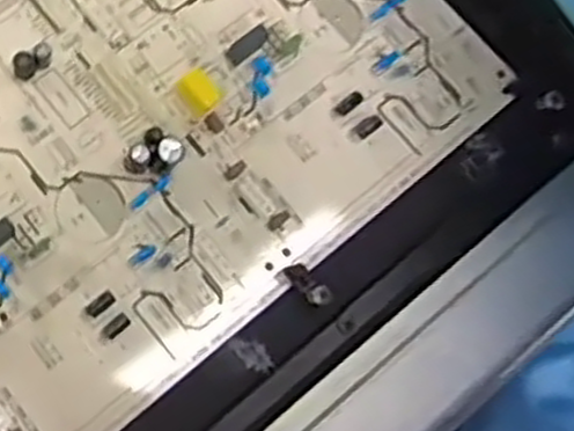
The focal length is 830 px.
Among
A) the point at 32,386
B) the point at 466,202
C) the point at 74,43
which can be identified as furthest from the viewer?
the point at 466,202

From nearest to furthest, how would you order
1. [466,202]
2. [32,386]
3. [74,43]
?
1. [32,386]
2. [74,43]
3. [466,202]

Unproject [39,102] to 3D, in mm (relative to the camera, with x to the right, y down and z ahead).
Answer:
(-109, -50, 356)

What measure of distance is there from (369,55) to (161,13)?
9.8cm

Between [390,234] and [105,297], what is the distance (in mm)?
128

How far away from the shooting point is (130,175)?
1.182 feet

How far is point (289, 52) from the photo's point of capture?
0.393 m

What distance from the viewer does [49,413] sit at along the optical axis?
33.0cm

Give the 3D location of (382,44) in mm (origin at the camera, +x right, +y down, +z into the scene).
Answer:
(40, -79, 410)

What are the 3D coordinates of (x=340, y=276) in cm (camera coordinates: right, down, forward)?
(1.9, 2.5, 37.5)

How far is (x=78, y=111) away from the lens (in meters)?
0.360

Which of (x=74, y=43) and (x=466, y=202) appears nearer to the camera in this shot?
(x=74, y=43)

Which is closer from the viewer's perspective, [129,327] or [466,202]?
[129,327]

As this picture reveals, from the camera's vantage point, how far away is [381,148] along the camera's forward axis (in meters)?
0.402

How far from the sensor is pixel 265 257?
1.227 feet

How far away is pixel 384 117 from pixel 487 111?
4.6 centimetres

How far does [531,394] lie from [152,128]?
1.144 feet

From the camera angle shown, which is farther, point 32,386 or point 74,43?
point 74,43

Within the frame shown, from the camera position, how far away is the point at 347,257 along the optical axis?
0.380 m

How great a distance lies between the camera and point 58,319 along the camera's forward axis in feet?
1.113

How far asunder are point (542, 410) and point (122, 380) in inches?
13.27

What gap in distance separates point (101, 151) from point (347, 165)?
0.362 ft

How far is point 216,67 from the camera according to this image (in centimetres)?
38.6
